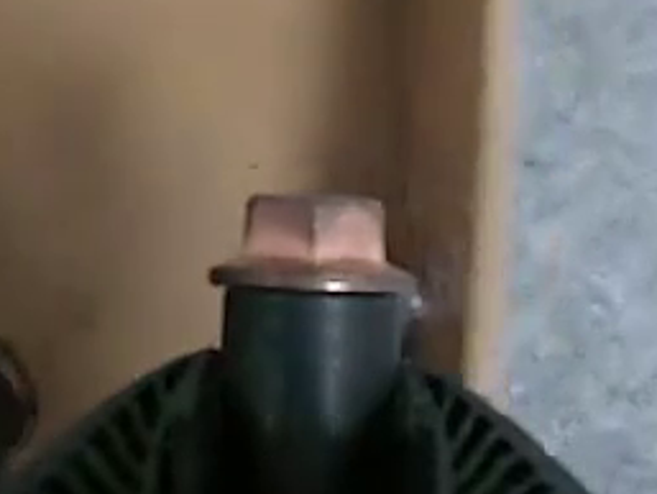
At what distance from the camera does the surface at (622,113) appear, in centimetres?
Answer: approx. 23.7 centimetres
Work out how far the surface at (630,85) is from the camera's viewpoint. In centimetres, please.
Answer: approx. 24.0 centimetres
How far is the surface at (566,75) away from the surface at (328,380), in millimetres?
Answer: approx. 145 millimetres
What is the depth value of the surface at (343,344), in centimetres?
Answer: approx. 11.1 centimetres
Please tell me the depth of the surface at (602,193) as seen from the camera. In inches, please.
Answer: approx. 9.0 inches
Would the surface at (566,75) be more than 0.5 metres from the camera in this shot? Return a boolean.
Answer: false
